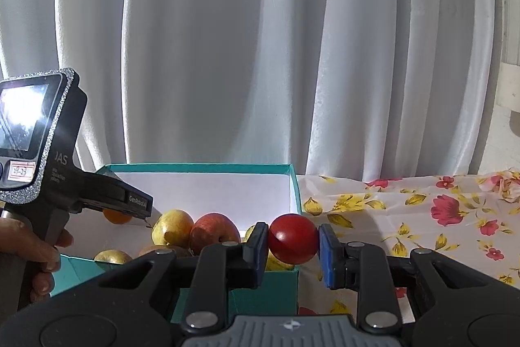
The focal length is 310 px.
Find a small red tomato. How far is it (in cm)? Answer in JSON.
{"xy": [293, 239], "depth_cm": 13.1}
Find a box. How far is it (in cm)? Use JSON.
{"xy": [247, 193], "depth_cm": 42.0}
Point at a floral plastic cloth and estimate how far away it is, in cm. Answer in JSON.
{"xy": [488, 222], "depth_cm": 43.4}
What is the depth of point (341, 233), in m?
0.438
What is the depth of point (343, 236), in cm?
43.3
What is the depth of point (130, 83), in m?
0.439
